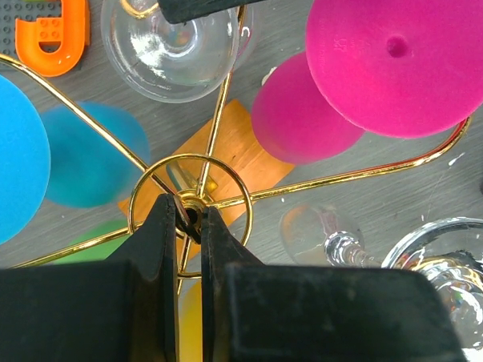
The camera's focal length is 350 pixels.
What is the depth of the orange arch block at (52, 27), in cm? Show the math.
Physical size ≈ 10.3 cm
Edges: (15, 27), (89, 27)
Size in pixels = 89 - 15 = 74 px
Distance = focal length × physical size / size in pixels = 350 × 10.3 / 74 = 48.7 cm
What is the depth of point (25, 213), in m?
0.14
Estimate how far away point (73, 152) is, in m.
0.21
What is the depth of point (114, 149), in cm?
24.1
